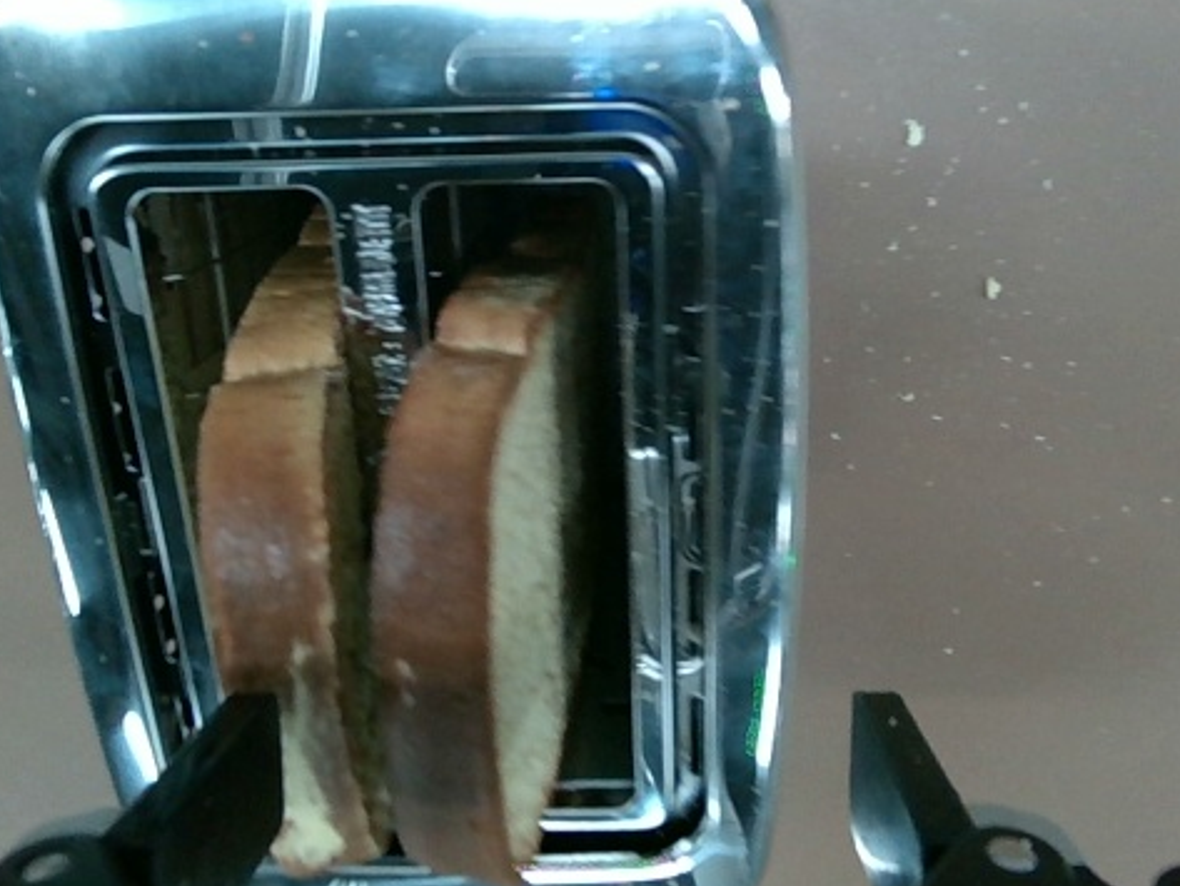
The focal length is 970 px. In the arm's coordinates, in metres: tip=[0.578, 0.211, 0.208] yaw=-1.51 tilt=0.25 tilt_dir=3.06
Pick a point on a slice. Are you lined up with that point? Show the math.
Slice: at (480, 617)
Spot straight below the gripper: (581, 612)
Gap right in the image ~ -0.012 m
Gap up in the image ~ 0.025 m
Image right, in the arm's axes = (cos(yaw), sin(yaw)) = (cos(-1.51), sin(-1.51)) = (0.061, -0.998)
Image up, in the arm's axes = (-sin(yaw), cos(yaw)) = (0.998, 0.061)
Move = gap right * image right + gap up * image up = -0.012 * (0.061, -0.998) + 0.025 * (0.998, 0.061) = (0.024, 0.014) m
Target = tip + move = (0.578, 0.211) + (0.024, 0.014) = (0.602, 0.225) m
Length of the move = sqrt(0.024**2 + 0.014**2) = 0.028 m
Lined up (within 0.02 m)? 0.028 >= 0.02, so no
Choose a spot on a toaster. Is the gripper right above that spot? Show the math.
Toaster: at (412, 43)
Spot straight below the gripper: (581, 612)
Gap right in the image ~ -0.024 m
Gap up in the image ~ 0.109 m
Image right, in the arm's axes = (cos(yaw), sin(yaw)) = (cos(-1.51), sin(-1.51)) = (0.061, -0.998)
Image up, in the arm's axes = (-sin(yaw), cos(yaw)) = (0.998, 0.061)
Move = gap right * image right + gap up * image up = -0.024 * (0.061, -0.998) + 0.109 * (0.998, 0.061) = (0.107, 0.031) m
Target = tip + move = (0.578, 0.211) + (0.107, 0.031) = (0.685, 0.242) m
Length of the move = sqrt(0.107**2 + 0.031**2) = 0.111 m
Lined up (within 0.02 m)? 0.111 >= 0.02, so no
